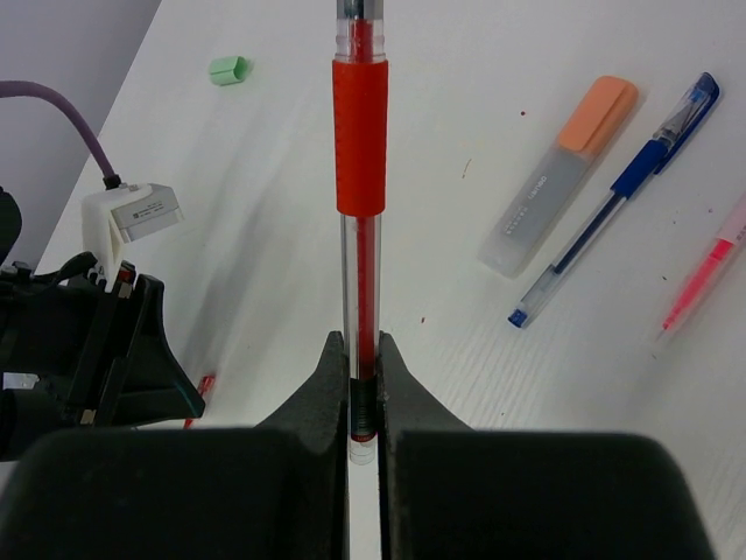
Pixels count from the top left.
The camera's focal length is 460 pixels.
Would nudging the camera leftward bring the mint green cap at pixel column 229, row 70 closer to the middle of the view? yes
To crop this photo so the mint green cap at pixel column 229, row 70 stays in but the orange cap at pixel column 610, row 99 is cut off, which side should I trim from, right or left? right
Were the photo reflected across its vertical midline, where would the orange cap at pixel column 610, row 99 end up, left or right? left
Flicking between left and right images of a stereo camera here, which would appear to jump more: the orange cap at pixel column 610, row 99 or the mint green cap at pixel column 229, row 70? the orange cap
